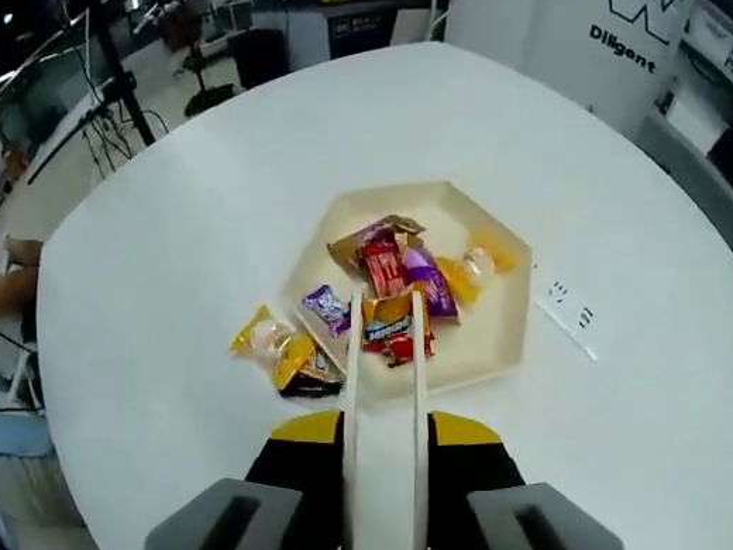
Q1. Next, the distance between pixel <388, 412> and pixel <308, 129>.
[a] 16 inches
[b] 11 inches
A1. a

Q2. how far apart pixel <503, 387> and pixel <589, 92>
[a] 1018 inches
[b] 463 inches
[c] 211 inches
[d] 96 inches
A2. d

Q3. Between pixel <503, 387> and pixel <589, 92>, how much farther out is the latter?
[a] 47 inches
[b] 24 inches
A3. a

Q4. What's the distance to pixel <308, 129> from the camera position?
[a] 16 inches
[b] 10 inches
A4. a

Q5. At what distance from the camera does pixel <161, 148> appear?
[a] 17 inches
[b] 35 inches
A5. a

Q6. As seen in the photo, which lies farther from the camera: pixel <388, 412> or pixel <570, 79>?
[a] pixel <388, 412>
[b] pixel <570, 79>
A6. b

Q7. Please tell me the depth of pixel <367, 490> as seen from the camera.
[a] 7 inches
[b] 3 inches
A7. a

